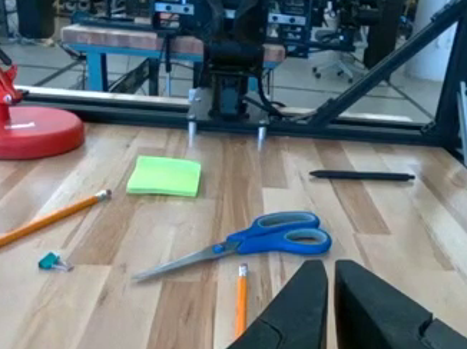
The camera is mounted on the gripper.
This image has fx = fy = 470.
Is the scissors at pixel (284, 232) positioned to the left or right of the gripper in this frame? left
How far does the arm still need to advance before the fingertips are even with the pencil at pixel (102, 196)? 36.3cm
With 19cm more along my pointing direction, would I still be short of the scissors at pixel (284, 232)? yes
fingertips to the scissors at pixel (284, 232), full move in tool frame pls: 2.2cm left, 12.5cm down, 31.6cm forward
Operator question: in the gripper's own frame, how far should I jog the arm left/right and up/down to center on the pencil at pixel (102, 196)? 21.5cm left, 10.4cm down
